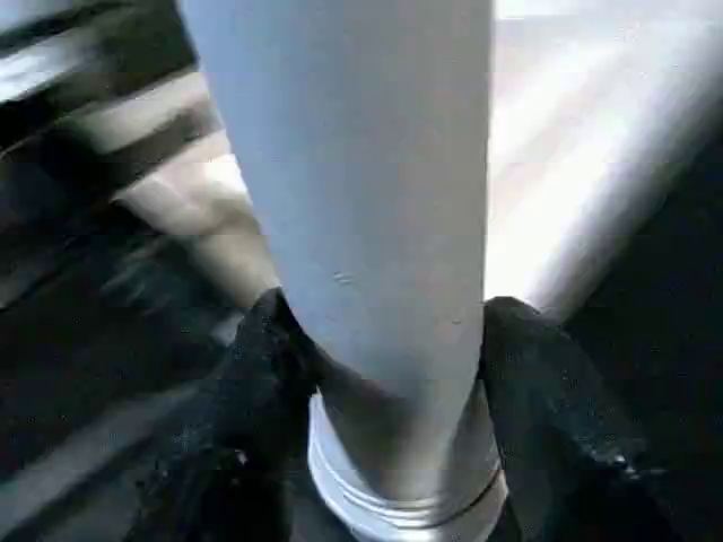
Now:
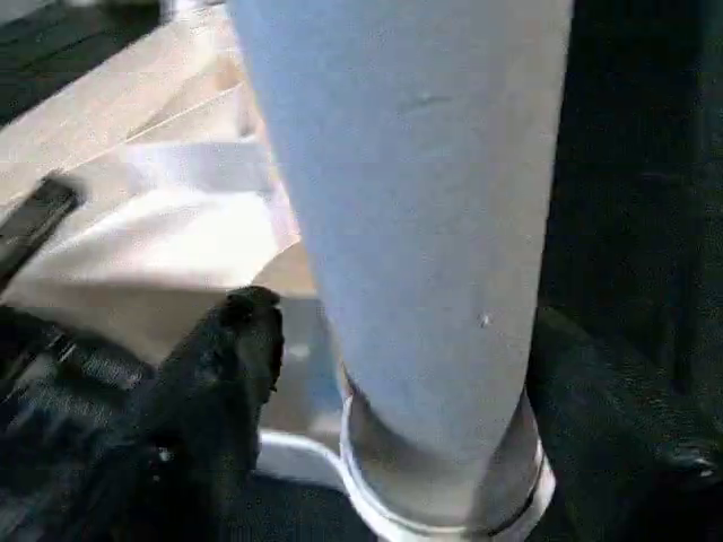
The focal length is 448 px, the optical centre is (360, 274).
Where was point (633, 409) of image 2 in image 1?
on the gripper
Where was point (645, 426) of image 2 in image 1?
on the gripper
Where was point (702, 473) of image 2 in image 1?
on the gripper
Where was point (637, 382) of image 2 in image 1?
on the gripper
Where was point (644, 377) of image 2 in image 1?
on the gripper
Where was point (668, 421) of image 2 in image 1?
on the gripper
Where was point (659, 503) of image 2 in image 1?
on the gripper
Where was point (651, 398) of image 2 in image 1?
on the gripper
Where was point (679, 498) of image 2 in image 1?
on the gripper
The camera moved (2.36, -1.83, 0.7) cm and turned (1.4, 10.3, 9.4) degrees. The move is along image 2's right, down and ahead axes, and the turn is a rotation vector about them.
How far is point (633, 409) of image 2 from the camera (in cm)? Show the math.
Same point in image 1: it moves with the camera, so can't triangulate
Depth ≈ 6.3 cm
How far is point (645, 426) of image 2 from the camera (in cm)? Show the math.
Same point in image 1: it moves with the camera, so can't triangulate
Depth ≈ 6.1 cm
